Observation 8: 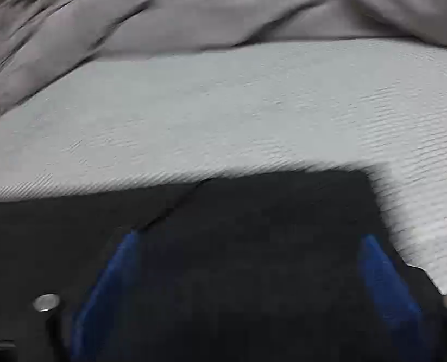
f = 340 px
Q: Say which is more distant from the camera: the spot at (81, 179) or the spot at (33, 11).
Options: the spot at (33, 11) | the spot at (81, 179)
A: the spot at (33, 11)
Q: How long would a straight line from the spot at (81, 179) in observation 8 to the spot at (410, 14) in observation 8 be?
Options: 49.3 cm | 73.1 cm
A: 49.3 cm
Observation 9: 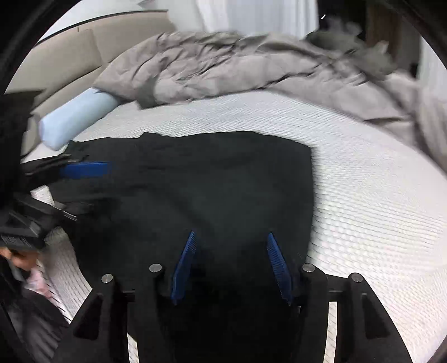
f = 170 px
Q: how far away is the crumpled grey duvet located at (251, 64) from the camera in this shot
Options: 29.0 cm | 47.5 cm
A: 47.5 cm
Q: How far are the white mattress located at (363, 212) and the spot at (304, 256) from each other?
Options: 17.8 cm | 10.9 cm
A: 10.9 cm
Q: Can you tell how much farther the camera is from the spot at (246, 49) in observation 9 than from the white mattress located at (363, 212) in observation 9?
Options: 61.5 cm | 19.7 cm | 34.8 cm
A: 34.8 cm
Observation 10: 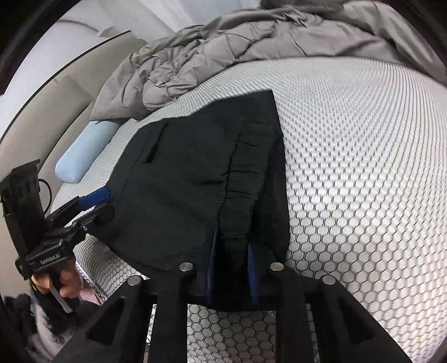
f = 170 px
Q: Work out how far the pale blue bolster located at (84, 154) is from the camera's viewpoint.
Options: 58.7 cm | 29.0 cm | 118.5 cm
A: 58.7 cm
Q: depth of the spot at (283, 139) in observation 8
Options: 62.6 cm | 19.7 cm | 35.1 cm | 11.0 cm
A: 35.1 cm
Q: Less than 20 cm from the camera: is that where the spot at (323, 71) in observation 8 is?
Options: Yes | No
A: No
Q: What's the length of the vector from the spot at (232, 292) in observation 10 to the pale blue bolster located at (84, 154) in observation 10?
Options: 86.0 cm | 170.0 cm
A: 86.0 cm
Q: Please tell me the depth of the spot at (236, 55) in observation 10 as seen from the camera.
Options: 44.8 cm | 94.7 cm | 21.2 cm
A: 44.8 cm
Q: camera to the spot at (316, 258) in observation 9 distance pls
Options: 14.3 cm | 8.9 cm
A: 14.3 cm
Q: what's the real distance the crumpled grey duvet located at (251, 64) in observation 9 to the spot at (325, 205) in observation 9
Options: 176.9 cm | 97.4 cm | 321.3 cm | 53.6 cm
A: 53.6 cm
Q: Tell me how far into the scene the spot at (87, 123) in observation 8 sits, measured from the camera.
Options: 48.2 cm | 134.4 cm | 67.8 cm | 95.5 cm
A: 48.2 cm
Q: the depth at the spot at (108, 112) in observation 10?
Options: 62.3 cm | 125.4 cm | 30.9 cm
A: 62.3 cm
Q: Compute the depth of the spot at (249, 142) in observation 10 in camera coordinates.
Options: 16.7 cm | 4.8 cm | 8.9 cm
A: 16.7 cm
